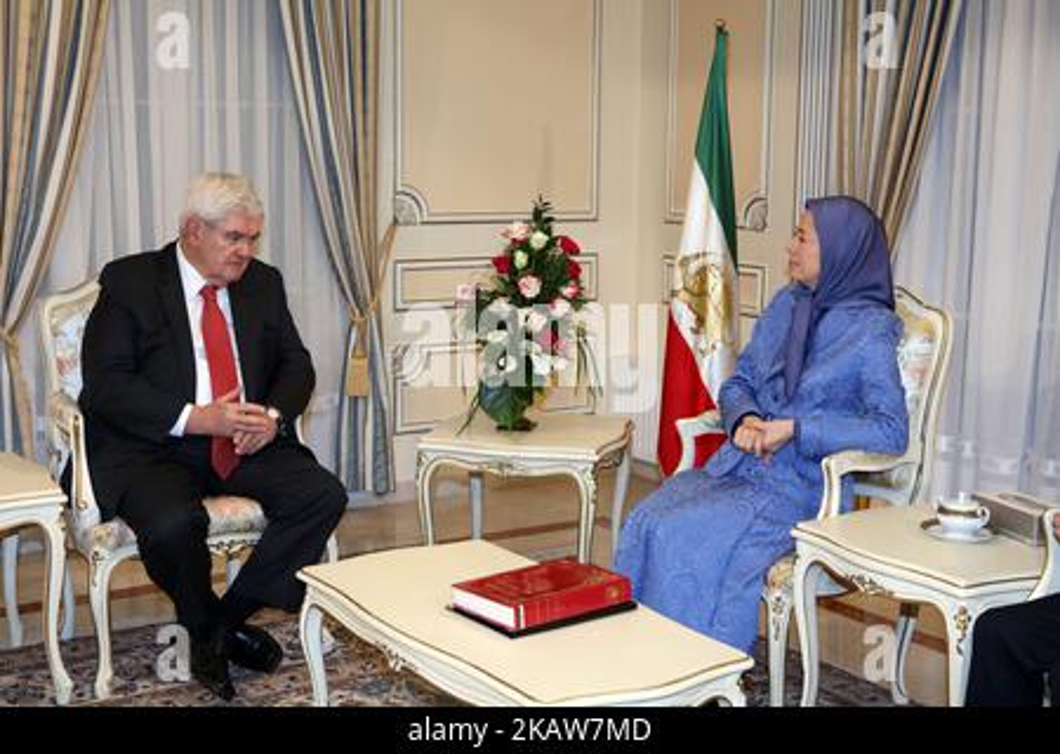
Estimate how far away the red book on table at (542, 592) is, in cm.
269.1
